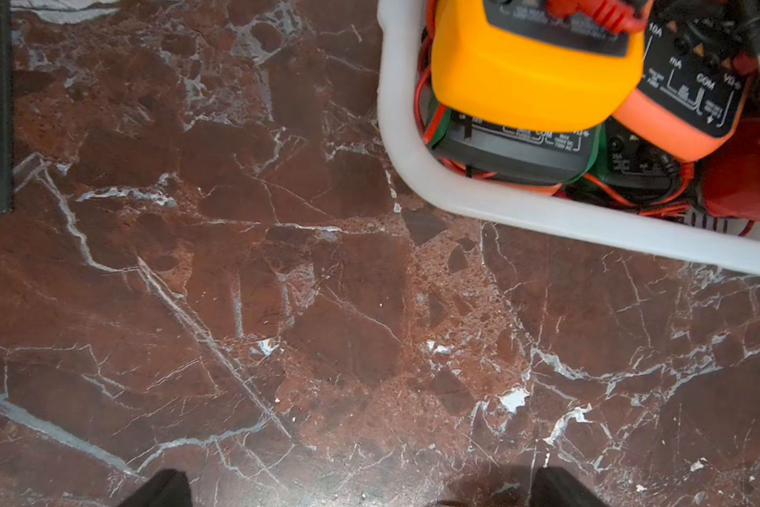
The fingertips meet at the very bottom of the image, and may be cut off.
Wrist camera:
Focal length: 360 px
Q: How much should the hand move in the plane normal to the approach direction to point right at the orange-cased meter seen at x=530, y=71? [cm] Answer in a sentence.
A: Adjust 5.2 cm right and 9.3 cm up.
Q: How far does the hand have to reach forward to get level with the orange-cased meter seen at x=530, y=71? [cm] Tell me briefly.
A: 6.1 cm or so.
